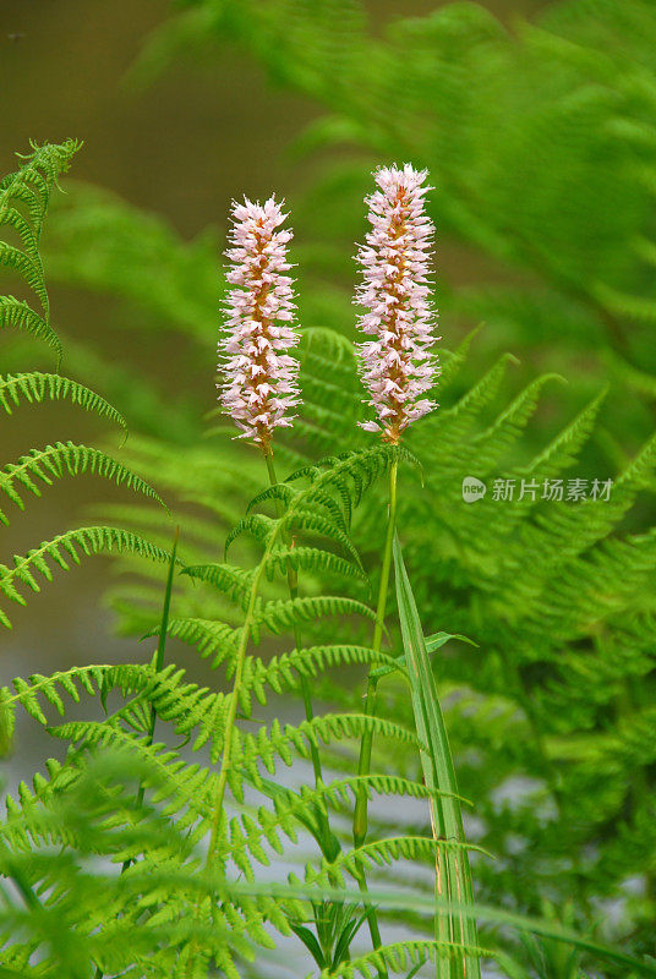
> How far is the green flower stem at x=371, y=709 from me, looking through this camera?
I'd say 35.7 cm.
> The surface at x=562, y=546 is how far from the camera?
Roughly 52.1 cm from the viewpoint.
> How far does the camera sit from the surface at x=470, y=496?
I'd estimate 51.9 cm.
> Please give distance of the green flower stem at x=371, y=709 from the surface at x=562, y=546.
Close to 18.3 cm.
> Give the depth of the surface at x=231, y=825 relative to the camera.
I'd say 32.5 cm.
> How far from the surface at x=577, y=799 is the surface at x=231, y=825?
Looks like 23.7 cm.
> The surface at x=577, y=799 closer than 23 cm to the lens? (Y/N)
N
